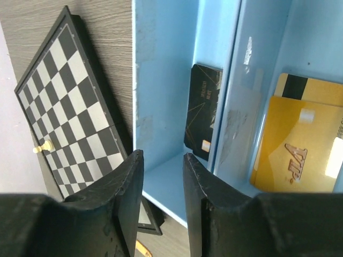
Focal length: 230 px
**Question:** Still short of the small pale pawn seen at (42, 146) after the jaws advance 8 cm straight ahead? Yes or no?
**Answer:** yes

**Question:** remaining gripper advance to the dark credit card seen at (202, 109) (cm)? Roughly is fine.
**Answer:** Approximately 7 cm.

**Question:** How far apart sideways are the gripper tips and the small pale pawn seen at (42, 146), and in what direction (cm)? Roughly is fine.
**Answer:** That's 24 cm to the left.

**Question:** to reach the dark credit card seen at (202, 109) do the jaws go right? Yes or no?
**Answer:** yes

